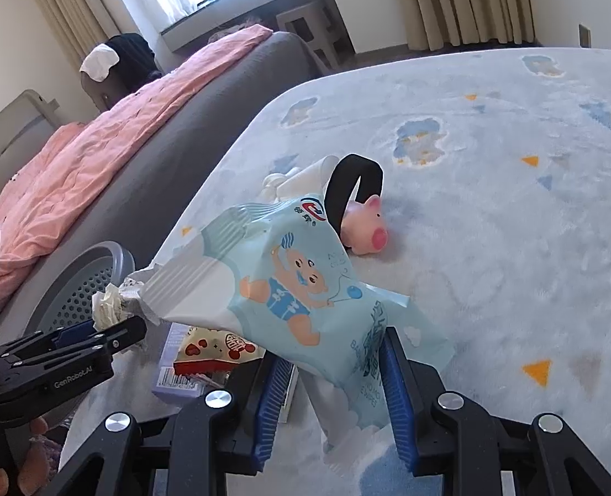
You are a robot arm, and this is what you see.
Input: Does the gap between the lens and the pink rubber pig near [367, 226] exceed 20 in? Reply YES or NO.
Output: NO
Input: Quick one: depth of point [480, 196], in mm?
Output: around 219 mm
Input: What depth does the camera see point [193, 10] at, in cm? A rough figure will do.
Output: around 227 cm
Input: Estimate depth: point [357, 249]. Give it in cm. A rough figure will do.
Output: around 22 cm
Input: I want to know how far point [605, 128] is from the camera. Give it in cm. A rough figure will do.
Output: around 20 cm
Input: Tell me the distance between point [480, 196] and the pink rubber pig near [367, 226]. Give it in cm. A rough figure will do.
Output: around 9 cm
